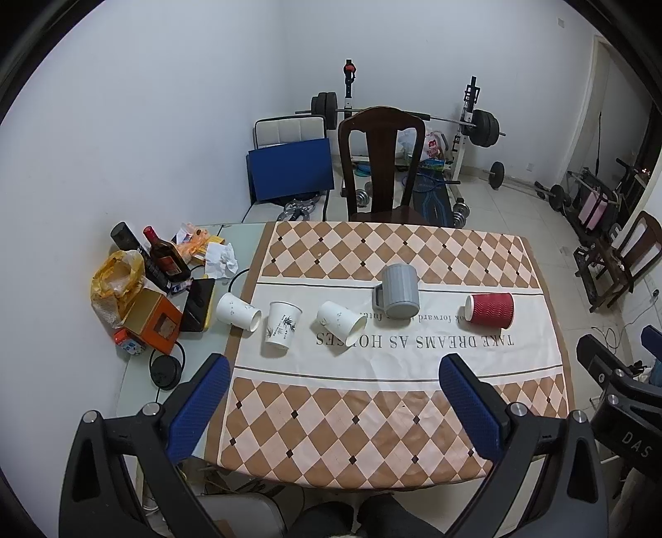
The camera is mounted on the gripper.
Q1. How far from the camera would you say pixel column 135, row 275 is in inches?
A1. 17.8

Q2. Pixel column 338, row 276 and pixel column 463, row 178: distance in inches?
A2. 90.2

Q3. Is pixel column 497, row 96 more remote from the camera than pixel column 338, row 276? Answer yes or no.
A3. Yes.

